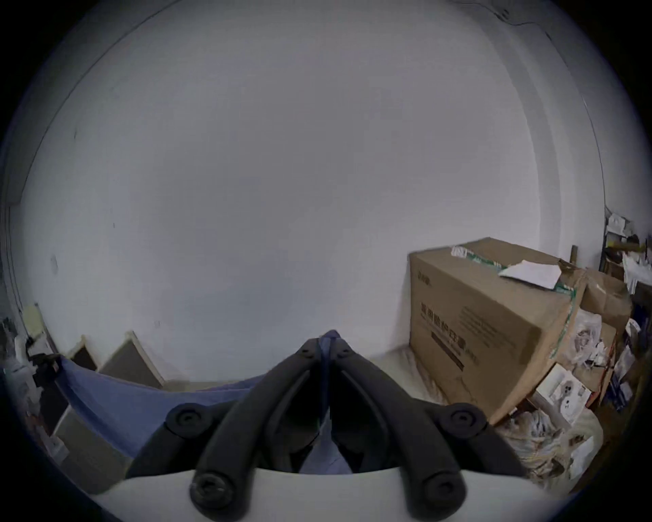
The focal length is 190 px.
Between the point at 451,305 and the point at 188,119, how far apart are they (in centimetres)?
117.8

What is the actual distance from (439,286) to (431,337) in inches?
9.62

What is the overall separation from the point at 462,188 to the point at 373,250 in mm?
516

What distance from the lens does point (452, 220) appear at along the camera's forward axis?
0.725 m

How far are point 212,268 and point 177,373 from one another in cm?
75.1

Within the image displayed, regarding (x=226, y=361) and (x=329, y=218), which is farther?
(x=226, y=361)

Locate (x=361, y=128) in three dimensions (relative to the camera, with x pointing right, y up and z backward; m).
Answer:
(0.127, 0.479, -0.587)

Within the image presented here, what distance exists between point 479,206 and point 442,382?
808mm

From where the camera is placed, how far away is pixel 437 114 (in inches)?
22.71

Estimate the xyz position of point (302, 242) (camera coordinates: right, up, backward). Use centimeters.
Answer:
(-8.6, 6.6, -68.4)

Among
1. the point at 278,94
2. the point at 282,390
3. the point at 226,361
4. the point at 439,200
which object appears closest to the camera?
the point at 282,390

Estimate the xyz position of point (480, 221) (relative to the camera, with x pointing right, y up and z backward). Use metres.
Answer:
(0.753, 0.194, -0.737)

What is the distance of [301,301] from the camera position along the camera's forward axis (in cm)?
74.6

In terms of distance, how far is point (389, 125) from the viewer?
588 millimetres

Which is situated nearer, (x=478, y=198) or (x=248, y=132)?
(x=248, y=132)

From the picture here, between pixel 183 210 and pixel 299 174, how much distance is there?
466 mm

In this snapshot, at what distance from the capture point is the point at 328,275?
2.395 feet

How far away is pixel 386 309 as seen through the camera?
0.809m

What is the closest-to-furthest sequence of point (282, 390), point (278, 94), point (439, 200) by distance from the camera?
point (282, 390) → point (278, 94) → point (439, 200)

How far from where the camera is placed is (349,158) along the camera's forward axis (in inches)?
24.30

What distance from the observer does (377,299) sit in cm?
78.8

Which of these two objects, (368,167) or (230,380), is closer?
(368,167)

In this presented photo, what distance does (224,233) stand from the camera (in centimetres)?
63.9
